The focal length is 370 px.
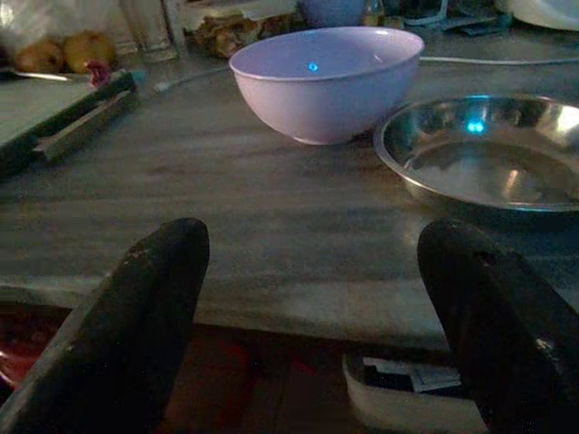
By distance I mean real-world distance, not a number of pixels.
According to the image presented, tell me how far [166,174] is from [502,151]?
0.766 ft

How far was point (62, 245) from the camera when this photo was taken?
0.720 feet

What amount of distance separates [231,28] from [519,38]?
37.2 cm

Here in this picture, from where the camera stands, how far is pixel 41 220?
9.59 inches

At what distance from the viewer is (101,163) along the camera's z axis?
0.301 metres

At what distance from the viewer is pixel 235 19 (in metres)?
0.474

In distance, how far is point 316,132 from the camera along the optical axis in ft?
0.838

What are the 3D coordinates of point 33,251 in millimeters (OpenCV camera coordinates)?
(-154, 21, 218)

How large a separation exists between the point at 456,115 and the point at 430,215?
0.093 m

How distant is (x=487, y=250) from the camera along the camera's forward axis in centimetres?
7.6

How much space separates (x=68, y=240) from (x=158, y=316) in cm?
19.2

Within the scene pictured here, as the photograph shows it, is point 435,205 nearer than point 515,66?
Yes

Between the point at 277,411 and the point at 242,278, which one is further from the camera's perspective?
the point at 277,411

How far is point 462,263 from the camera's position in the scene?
7.7 cm

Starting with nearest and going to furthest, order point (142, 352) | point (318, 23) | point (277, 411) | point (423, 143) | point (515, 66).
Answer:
1. point (142, 352)
2. point (423, 143)
3. point (515, 66)
4. point (318, 23)
5. point (277, 411)

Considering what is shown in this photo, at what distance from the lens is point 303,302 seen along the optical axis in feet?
0.551

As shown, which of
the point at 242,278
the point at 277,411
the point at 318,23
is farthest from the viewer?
the point at 277,411

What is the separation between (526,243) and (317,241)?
0.102m

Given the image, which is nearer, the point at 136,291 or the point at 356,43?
the point at 136,291

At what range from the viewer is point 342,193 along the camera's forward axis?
9.01 inches

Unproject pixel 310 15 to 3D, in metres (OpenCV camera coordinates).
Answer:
(0.028, -0.305, 0.556)

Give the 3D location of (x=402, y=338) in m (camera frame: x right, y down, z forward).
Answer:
(0.045, 0.050, 0.151)

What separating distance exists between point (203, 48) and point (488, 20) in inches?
16.20
